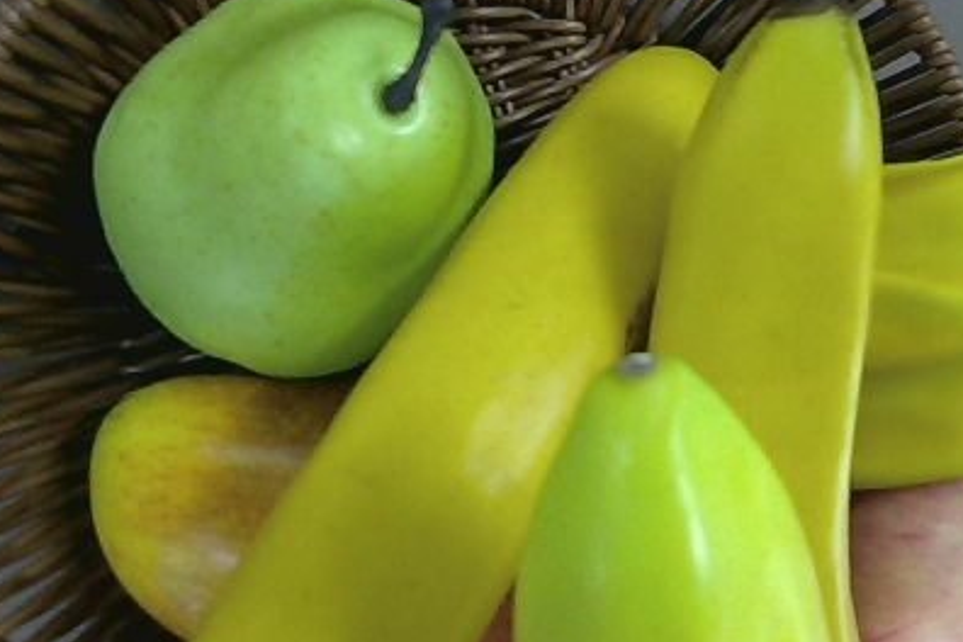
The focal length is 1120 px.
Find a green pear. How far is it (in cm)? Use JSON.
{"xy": [295, 161], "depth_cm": 17.5}
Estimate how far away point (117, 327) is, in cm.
23.7
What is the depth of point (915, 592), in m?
0.209
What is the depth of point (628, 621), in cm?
10.7
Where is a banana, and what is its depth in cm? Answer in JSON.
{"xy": [375, 575], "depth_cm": 16.8}
